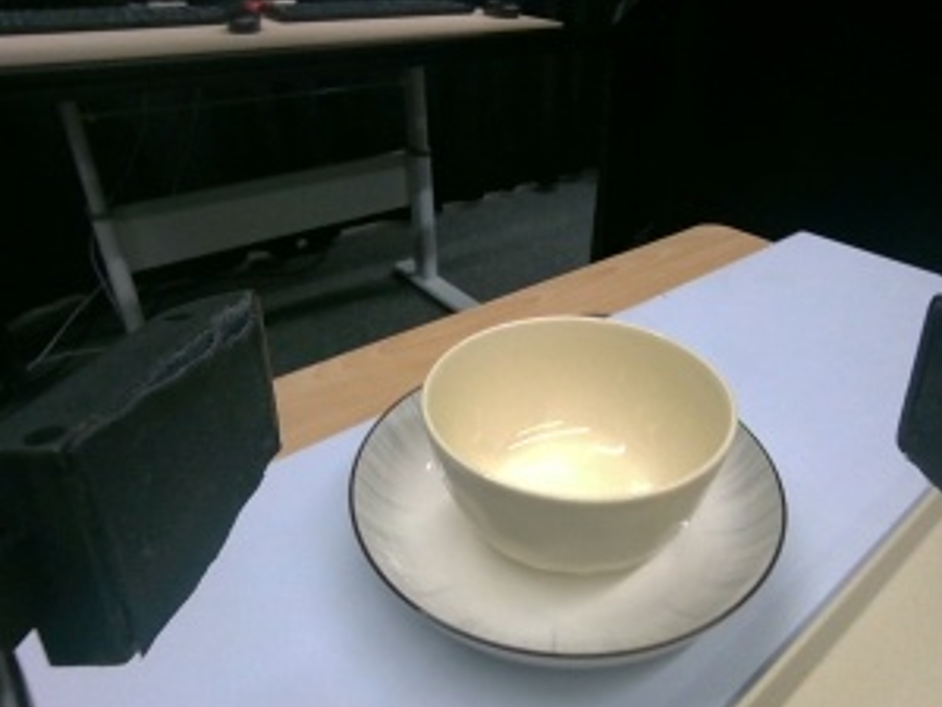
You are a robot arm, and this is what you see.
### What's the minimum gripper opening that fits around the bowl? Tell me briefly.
It's about 11.6 centimeters across.

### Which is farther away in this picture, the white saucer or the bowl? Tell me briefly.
It would be the bowl.

